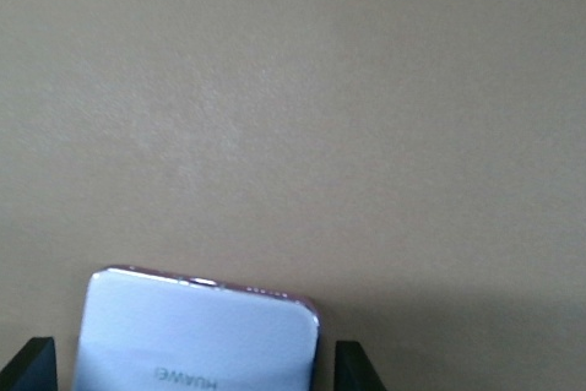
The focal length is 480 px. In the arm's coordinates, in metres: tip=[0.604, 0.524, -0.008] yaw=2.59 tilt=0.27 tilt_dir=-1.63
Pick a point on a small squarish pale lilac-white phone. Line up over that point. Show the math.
Small squarish pale lilac-white phone: at (191, 386)
Spot straight below the gripper: (199, 352)
Error right in the image ≈ -0.001 m
Error up in the image ≈ -0.009 m
Image right, in the arm's axes = (cos(yaw), sin(yaw)) = (cos(2.59), sin(2.59)) = (-0.852, 0.524)
Image up, in the arm's axes = (-sin(yaw), cos(yaw)) = (-0.524, -0.852)
Move = error right · image right + error up · image up = -0.001 · (-0.852, 0.524) + (-0.009) · (-0.524, -0.852) = (0.006, 0.007) m
Goal = tip + move = (0.604, 0.524) + (0.006, 0.007) = (0.610, 0.531) m
Distance to move = √(0.006² + 0.007²) = 0.009 m
Lined up to begin with (within 0.02 m)? 0.009 < 0.02, so yes
